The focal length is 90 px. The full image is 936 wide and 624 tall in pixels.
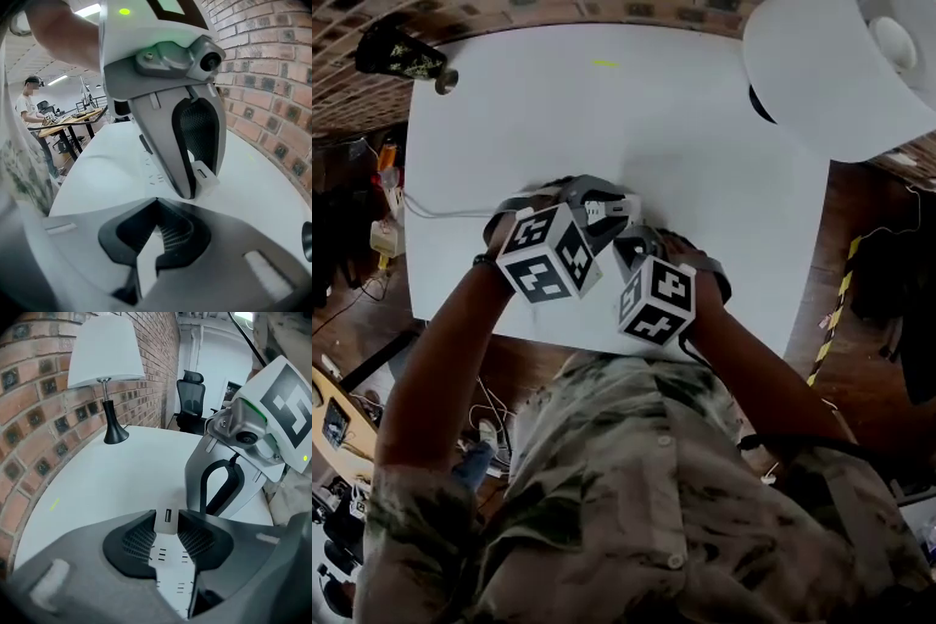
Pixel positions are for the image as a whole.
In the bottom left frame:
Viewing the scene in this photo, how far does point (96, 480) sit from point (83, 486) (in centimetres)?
3.5

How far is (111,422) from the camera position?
27.0cm

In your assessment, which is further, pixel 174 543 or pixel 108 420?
pixel 108 420

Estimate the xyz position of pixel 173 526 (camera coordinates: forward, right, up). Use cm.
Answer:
(9.6, 1.9, -6.9)

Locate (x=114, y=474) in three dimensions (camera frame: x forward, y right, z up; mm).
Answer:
(211, -98, -15)

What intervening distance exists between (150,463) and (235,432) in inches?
7.60

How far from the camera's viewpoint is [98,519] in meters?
0.14

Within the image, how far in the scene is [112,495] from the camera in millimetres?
175

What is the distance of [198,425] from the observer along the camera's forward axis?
3.517 feet

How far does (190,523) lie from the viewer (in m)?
0.08

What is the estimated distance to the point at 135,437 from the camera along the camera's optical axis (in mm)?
317

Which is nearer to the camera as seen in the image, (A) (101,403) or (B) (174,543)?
(B) (174,543)

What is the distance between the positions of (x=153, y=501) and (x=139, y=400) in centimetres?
68.6

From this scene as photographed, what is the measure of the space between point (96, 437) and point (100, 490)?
0.855 ft

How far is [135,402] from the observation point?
1.730 ft

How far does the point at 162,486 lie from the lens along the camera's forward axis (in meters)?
0.19

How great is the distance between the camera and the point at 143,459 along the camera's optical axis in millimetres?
243

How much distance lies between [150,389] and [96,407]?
614 millimetres

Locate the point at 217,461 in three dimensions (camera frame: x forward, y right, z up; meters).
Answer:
(0.082, 0.062, 0.006)

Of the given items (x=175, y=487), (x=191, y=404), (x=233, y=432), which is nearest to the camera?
(x=233, y=432)

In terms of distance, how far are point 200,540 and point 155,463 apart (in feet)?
0.63

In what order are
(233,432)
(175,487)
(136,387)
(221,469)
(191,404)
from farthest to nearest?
(191,404), (136,387), (221,469), (175,487), (233,432)

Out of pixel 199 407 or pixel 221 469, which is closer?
pixel 221 469
